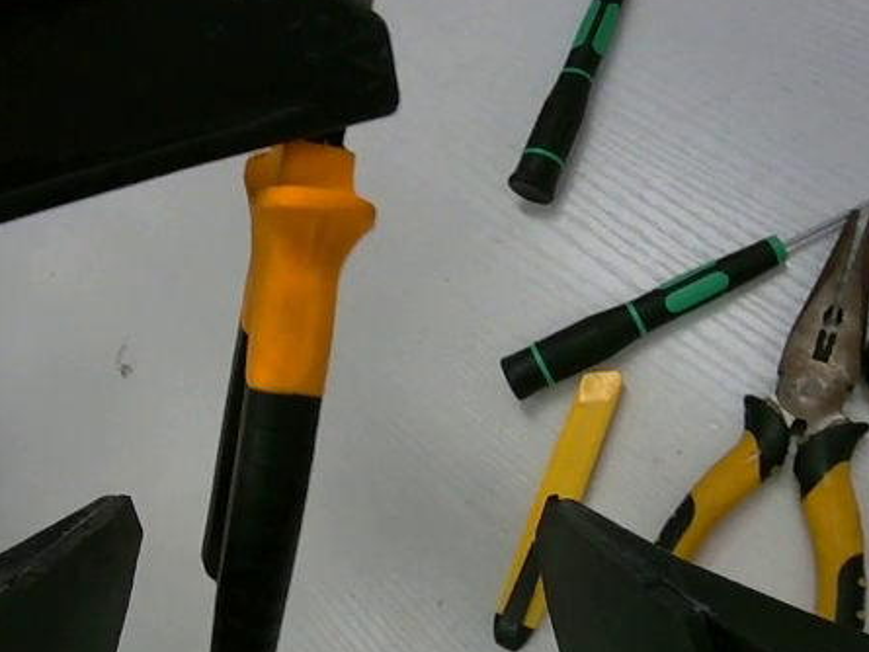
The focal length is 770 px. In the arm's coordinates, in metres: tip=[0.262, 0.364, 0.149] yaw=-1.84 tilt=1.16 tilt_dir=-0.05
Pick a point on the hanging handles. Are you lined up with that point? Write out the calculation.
Hanging handles: at (284, 373)
Where the gripper would land, going straight down: (333, 514)
Offset right in the picture ≈ 0.013 m (measured in the arm's xy plane; from this camera angle, the point appears left of the landing spot)
Offset up in the picture ≈ 0.016 m
Picture right, in the arm's axes = (cos(yaw), sin(yaw)) = (cos(-1.84), sin(-1.84)) = (-0.266, -0.964)
Picture up, in the arm's axes = (-sin(yaw), cos(yaw)) = (0.964, -0.266)
Move = offset right · picture right + offset up · picture up = 0.013 · (-0.266, -0.964) + 0.016 · (0.964, -0.266) = (0.012, -0.017) m
Target = tip + move = (0.262, 0.364) + (0.012, -0.017) = (0.274, 0.347) m
Distance to move = √(0.012² + (-0.017)²) = 0.021 m
Lined up (within 0.02 m)? 0.021 ≥ 0.02, so no
